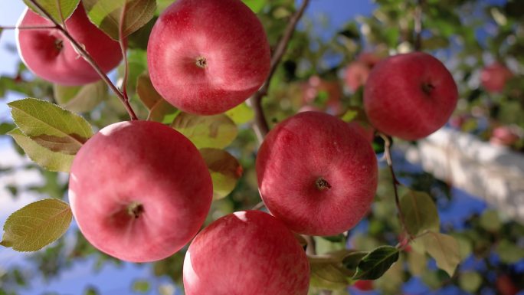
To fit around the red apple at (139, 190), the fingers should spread 7.3 cm.
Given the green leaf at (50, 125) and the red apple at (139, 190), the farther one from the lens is the green leaf.
